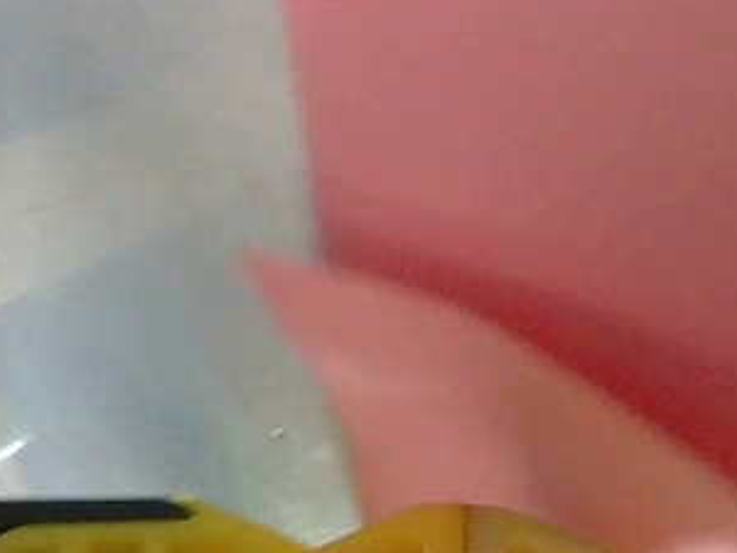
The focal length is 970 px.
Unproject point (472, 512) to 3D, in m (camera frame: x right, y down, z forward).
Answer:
(0.010, 0.022, 0.090)

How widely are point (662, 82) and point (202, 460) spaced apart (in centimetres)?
12.5

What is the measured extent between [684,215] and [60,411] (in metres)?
0.180

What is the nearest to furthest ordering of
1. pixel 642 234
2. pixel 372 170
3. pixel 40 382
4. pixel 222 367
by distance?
pixel 642 234 < pixel 372 170 < pixel 222 367 < pixel 40 382

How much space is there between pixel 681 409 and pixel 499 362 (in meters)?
0.021

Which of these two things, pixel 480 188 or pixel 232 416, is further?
pixel 232 416

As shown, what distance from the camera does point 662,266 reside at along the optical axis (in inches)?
3.17

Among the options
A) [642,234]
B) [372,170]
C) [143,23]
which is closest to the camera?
[642,234]

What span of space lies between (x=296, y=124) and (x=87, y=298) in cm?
8.6

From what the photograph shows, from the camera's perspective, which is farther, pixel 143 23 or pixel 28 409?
pixel 28 409

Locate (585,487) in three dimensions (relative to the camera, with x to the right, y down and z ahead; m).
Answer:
(0.022, 0.021, 0.098)

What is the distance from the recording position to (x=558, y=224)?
0.286ft

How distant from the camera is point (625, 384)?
0.090 metres

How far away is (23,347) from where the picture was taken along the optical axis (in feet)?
0.735

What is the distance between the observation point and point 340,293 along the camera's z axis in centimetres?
11.9

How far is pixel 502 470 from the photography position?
0.108 meters

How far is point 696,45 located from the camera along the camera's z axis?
6.9cm

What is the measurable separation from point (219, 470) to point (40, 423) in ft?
0.286

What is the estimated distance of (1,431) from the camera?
27.4cm

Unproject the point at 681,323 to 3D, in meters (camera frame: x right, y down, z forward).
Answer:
(0.027, 0.004, 0.082)

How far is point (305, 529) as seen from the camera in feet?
0.518
